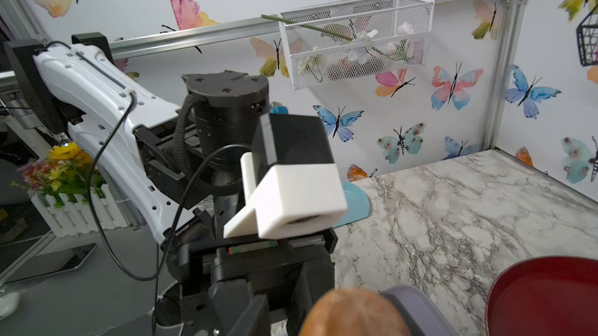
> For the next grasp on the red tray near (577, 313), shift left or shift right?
right
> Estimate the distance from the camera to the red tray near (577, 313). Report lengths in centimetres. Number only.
33.3
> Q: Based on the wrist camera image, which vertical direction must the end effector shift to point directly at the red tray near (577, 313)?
down
